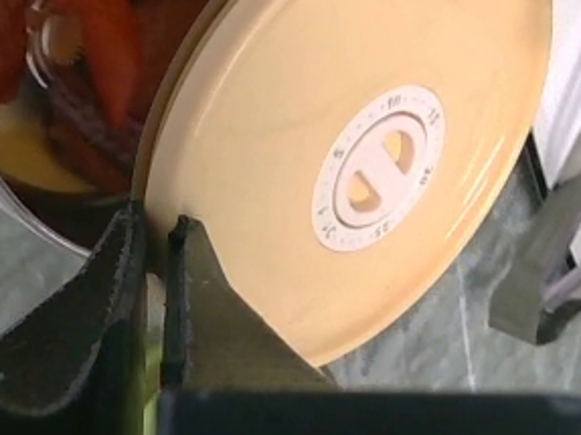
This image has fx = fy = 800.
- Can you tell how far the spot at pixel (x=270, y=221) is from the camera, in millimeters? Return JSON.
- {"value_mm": 164}
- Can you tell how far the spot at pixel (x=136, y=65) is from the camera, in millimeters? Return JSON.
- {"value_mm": 214}
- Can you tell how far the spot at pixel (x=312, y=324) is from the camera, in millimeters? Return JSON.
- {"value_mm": 189}
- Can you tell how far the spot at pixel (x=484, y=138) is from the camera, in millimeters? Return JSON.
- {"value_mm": 200}
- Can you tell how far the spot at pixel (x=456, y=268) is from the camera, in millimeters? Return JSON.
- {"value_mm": 382}
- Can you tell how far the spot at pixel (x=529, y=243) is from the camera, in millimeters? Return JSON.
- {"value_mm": 372}
